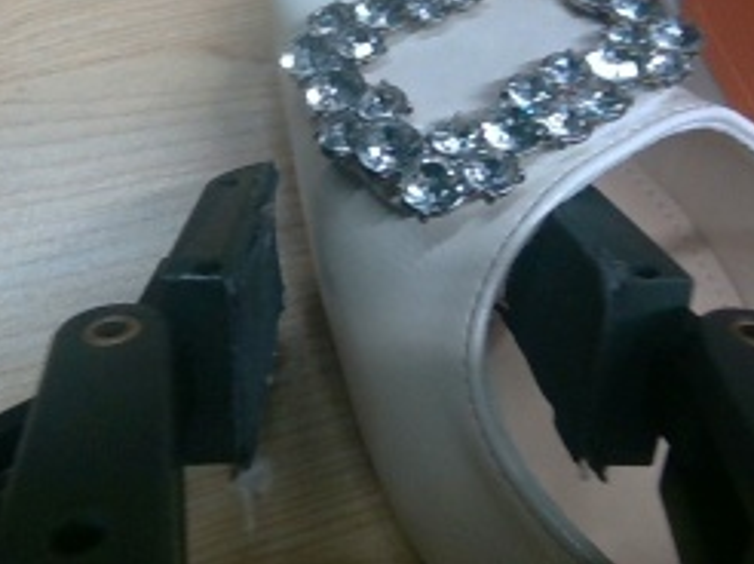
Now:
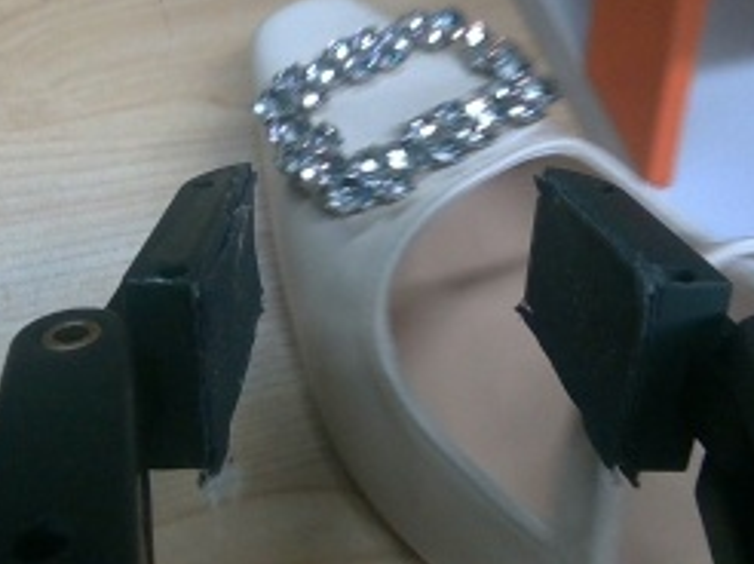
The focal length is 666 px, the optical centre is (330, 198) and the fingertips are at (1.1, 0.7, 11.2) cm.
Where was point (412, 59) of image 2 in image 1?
out of view
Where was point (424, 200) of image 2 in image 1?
[537, 191]
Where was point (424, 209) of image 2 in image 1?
[538, 203]
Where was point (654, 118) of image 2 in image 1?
out of view
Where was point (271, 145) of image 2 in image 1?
[307, 113]
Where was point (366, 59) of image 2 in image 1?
out of view
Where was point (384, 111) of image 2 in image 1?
[465, 67]
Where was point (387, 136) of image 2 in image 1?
[476, 101]
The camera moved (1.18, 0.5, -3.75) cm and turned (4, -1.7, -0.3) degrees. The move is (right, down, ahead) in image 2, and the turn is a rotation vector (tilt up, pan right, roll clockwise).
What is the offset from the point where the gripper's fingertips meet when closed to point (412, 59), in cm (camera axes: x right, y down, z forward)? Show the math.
Same point in image 1: out of view, so can't triangulate
Estimated depth ≈ 14.3 cm
Right of the camera = (x - centre x) * depth / focal length = (412 - 330) * 14.3 / 666 = 1.8 cm
Down from the camera = (y - centre y) * depth / focal length = (59 - 198) * 14.3 / 666 = -3.0 cm
From the fingertips = (right, down, depth) - fingertips = (1.8, -3.0, 14.3) - (1.1, 0.7, 11.2) = (0.7, -3.7, 3.1) cm
Between the fingers? no
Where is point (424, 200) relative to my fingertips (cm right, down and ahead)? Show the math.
Same point in image 1: (537, 191)
Lens distortion: small
With the camera's turn undone = (537, 191) rotated by (-4, 1.7, 0.3) degrees = (559, 239)
Parallax in x = 559 - 424 = 135 px
Pixels from centre = 559 - 330 = 229 px
Depth = (focal length * move right - pixels from centre * move ahead) / parallax = (666 * 1.18 - 229 * (-3.75)) / 135 = (785.88 - (-858.75)) / 135 = 1644.63 / 135 = 12.2 cm
Right of the camera = (x - centre x) * depth / focal length = (424 - 330) * 12.2 / 666 = 1.7 cm
Down from the camera = (y - centre y) * depth / focal length = (200 - 198) * 12.2 / 666 = 0.0 cm
From the fingertips = (right, down, depth) - fingertips = (1.7, 0.0, 12.2) - (1.1, 0.7, 11.2) = (0.6, -0.7, 1.0) cm
Between the fingers? maybe
